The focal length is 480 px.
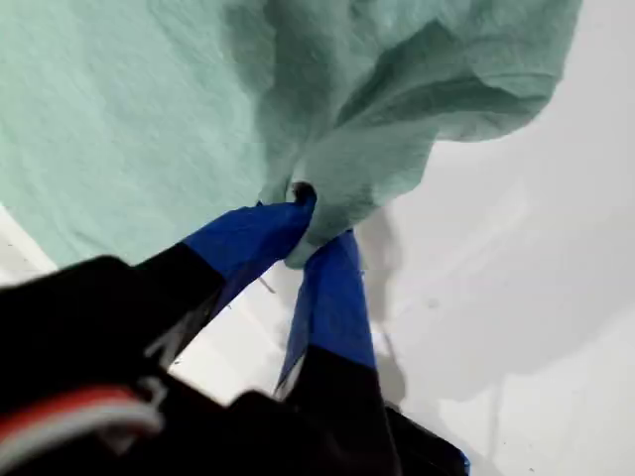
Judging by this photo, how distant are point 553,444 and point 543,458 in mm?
18

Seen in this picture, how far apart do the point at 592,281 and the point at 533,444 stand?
0.145 meters

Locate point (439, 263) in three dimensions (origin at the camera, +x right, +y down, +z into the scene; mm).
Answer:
(68, 14, 267)

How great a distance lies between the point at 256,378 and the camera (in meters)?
0.373

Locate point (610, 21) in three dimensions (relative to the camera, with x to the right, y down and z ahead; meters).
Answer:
(0.110, -0.081, 0.182)

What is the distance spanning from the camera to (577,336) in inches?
10.47

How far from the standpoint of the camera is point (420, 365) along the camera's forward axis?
31.8 cm

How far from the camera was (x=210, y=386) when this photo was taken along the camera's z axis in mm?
393

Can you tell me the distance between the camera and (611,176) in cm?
21.4

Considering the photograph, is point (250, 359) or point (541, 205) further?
point (250, 359)

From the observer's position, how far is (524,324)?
27.4 centimetres

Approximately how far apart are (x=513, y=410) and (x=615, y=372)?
2.62 inches

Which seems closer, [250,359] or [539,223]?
[539,223]

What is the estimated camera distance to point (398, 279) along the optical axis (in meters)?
0.281

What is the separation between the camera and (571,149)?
0.697 feet

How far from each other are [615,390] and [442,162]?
0.575 ft

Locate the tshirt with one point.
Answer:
[199, 99]
